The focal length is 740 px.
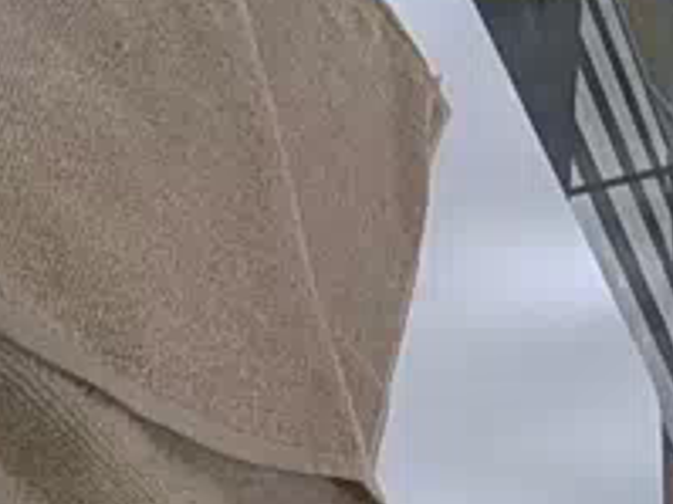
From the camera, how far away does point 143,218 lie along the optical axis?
0.248m

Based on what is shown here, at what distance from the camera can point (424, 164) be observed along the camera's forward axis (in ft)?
1.510

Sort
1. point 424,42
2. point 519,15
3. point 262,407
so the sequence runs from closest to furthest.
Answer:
point 262,407 < point 424,42 < point 519,15

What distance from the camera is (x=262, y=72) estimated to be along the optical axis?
0.308 meters

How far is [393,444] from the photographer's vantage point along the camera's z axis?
0.386 meters

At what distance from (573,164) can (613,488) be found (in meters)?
3.784

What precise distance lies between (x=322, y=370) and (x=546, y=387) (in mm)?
334

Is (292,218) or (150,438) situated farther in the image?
(292,218)

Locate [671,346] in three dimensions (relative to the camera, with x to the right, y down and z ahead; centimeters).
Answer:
(228.1, 66.4, 551.1)

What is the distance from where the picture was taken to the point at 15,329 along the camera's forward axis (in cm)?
19.1

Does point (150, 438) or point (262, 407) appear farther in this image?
point (262, 407)

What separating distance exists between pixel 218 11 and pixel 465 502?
311 millimetres

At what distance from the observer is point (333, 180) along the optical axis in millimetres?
374

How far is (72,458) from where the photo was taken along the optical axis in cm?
20.1

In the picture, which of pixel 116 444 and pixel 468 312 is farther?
pixel 468 312

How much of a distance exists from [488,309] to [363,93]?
195 mm

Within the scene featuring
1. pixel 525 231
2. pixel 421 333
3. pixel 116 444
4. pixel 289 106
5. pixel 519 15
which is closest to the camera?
pixel 116 444

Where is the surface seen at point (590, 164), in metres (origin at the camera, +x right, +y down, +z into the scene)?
(1.448, -0.510, 4.593)

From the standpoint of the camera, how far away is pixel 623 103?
18.974ft

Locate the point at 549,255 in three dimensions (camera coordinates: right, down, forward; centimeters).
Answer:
(17.8, 0.3, 66.6)

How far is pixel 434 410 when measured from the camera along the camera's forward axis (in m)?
0.433

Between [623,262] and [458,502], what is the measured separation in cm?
468.9

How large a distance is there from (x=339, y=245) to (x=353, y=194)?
33mm
